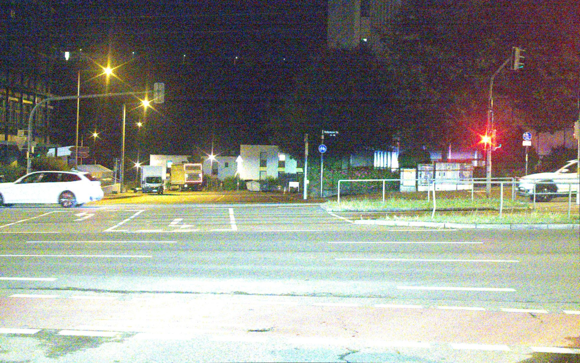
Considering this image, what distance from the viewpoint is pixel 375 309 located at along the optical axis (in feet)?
37.5

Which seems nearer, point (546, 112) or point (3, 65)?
point (546, 112)

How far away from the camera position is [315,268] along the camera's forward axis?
15878 mm

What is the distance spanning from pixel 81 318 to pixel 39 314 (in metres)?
0.52

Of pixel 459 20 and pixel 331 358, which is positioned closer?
pixel 331 358

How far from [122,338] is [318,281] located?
527 cm

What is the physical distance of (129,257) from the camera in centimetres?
1701

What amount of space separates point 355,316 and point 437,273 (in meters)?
4.61

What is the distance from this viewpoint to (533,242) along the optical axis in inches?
801

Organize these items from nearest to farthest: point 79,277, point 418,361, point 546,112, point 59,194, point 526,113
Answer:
1. point 418,361
2. point 79,277
3. point 59,194
4. point 546,112
5. point 526,113

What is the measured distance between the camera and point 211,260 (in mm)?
16773

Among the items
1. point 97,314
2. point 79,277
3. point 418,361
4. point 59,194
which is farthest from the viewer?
point 59,194

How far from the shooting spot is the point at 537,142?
170ft

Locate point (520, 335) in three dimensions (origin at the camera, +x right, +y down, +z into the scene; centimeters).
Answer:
(225, 152, 1001)

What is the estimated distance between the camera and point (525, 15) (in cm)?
5468

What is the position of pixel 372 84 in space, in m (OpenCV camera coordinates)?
(4.77, -5.22, 58.41)

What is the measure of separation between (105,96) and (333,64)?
45.5ft

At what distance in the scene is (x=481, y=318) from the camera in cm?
1099

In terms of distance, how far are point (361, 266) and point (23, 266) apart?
16.9 ft

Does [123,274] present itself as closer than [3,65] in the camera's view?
Yes

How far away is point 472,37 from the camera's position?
53.3 meters

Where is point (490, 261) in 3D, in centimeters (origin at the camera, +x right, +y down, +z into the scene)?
(331, 136, 1694)

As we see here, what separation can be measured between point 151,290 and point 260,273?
2.57 m
